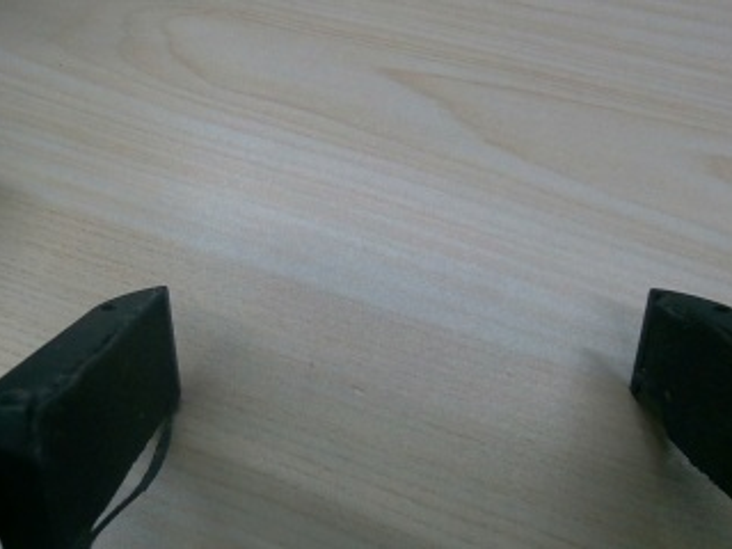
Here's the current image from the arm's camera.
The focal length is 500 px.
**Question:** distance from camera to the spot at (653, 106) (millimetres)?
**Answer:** 135 mm.

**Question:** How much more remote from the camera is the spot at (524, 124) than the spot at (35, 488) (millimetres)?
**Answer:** 79 mm.

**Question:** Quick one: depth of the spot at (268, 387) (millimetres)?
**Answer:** 98 mm.

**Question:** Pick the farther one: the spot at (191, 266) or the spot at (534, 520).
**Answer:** The spot at (191, 266).

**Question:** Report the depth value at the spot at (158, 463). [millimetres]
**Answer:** 91 mm.

